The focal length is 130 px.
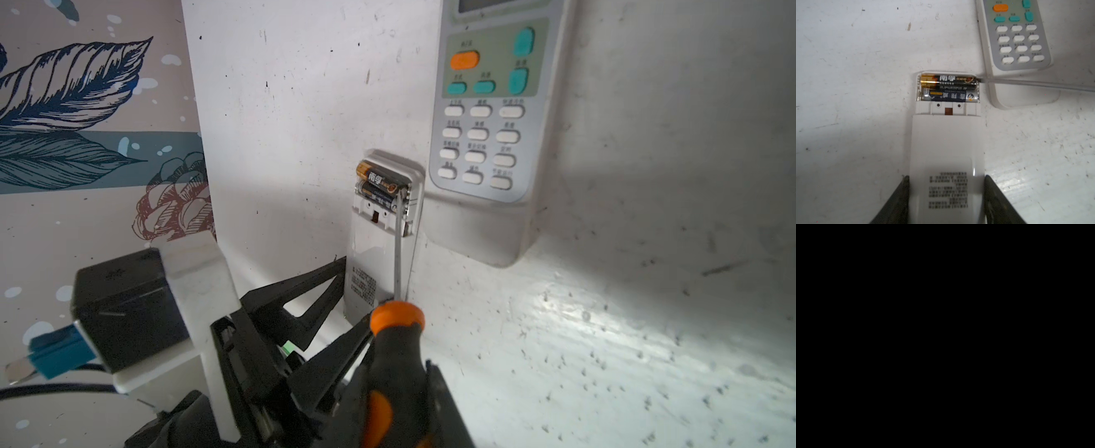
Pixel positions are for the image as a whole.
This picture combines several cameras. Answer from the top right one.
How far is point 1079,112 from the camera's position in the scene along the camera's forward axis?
0.379 feet

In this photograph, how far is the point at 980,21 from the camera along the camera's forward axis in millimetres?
111

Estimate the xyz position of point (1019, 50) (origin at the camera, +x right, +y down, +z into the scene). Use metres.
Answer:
(0.060, -0.047, 0.102)

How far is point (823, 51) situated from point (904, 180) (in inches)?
4.88

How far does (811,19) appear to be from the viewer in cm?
11.2

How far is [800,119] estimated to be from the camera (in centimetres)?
10.1

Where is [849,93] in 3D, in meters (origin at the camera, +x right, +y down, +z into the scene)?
(-0.080, -0.014, 0.106)

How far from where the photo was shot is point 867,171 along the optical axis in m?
0.099

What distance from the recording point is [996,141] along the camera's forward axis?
10.7 centimetres

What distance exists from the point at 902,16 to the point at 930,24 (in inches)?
1.05

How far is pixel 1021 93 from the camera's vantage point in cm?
9.9

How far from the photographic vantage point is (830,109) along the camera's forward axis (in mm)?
103

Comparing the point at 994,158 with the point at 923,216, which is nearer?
the point at 923,216

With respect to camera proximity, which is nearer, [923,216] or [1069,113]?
[923,216]

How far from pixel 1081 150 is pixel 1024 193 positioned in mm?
64

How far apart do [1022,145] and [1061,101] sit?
5.6 cm
